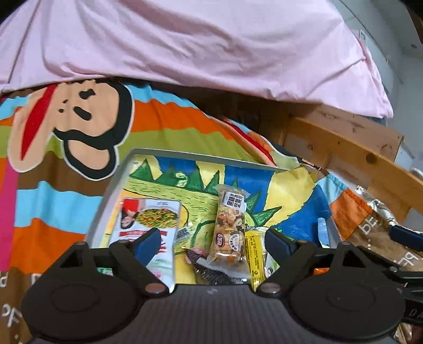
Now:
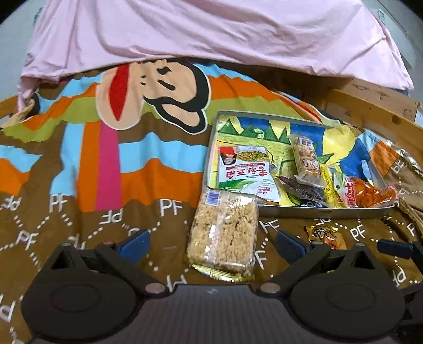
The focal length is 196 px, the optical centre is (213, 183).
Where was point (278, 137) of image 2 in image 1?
[205, 184]
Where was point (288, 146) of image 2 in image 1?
[215, 199]
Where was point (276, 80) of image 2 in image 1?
[232, 104]
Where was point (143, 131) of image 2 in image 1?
[38, 177]
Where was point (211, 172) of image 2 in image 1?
[103, 235]
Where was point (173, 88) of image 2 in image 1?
[89, 117]
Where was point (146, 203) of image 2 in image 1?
[25, 271]
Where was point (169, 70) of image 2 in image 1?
[93, 94]
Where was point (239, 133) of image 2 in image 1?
[155, 178]
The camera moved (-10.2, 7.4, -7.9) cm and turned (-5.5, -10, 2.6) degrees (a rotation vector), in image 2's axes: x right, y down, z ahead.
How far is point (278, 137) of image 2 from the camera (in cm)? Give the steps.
In image 1: (205, 184)
Lens distortion: too large to triangulate
Depth by eye ≈ 42.1 cm
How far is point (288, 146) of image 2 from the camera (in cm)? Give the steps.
In image 1: (215, 199)
Lens distortion: too large to triangulate
Depth by eye ≈ 39.9 cm
